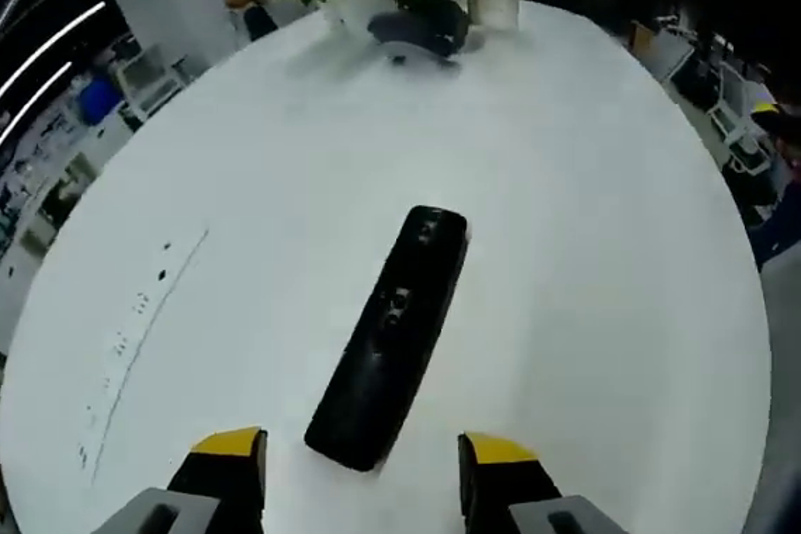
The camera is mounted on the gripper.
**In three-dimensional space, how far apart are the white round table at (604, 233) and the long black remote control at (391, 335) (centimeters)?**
17.4 cm

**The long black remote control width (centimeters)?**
4.1 cm

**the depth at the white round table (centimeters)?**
16.3 cm

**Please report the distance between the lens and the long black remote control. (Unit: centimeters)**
14.9 cm

